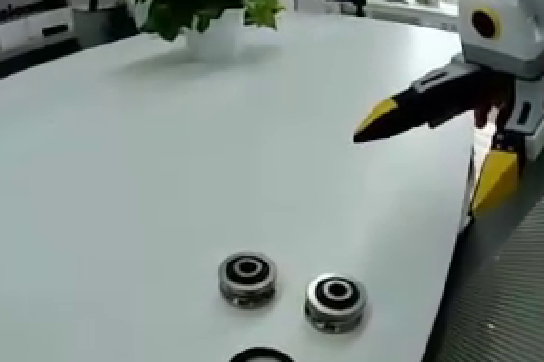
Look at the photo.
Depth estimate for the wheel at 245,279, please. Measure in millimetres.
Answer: ~277mm
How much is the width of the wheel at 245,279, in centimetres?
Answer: ~4.0cm
